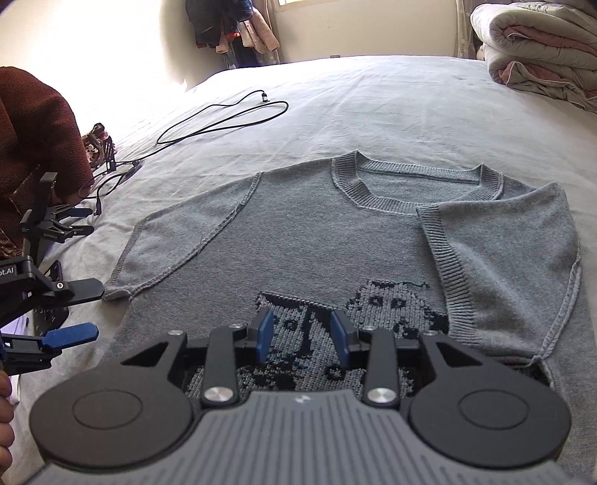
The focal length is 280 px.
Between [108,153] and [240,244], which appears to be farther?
[108,153]

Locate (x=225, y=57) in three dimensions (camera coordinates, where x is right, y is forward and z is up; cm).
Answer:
(-67.4, 200.5, 171.3)

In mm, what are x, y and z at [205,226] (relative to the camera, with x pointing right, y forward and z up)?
(-106, 298, 24)

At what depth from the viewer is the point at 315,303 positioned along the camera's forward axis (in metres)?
0.20

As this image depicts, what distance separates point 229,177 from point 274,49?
2.27 m

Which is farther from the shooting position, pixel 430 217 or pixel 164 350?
pixel 430 217

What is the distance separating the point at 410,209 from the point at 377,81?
0.57 meters

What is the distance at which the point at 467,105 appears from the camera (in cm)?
43.3

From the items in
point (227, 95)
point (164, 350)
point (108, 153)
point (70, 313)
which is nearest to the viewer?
point (164, 350)

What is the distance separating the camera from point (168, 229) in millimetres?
313

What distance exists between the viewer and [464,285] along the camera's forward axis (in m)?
0.17

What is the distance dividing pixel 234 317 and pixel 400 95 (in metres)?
0.57

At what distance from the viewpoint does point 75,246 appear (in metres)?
0.35

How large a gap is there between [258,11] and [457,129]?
238.3 centimetres

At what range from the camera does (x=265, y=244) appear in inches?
9.85

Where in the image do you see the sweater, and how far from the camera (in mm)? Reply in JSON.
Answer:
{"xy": [316, 239], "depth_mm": 242}

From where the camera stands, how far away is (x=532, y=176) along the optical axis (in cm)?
24.5

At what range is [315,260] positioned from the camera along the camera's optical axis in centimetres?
22.5
